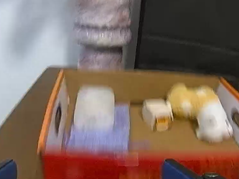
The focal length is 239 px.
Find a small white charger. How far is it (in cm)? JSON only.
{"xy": [156, 112], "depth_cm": 38.3}
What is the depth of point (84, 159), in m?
0.240
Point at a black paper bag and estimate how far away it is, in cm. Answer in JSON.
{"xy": [198, 14], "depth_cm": 43.3}
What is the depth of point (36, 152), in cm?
34.0
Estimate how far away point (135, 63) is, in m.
0.508
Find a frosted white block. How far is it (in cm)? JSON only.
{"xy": [94, 106], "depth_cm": 38.3}
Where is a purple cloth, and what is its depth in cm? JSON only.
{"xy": [102, 136], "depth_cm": 36.1}
